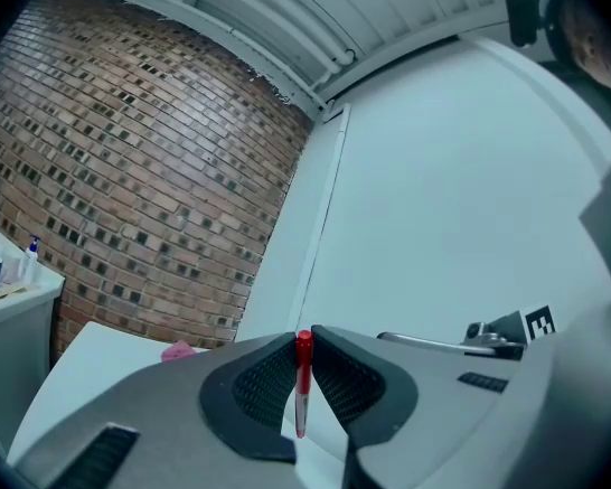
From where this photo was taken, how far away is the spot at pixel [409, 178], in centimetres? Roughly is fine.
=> Approx. 48 cm.
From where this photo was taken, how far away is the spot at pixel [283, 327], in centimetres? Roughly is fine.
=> Approx. 57 cm.
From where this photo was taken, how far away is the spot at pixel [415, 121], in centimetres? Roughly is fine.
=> Approx. 55 cm.
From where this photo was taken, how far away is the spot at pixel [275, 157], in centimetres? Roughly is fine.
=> Approx. 100 cm.
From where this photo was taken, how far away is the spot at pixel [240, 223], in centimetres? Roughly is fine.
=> Approx. 83 cm.
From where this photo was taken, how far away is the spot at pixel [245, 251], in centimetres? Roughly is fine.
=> Approx. 84 cm.
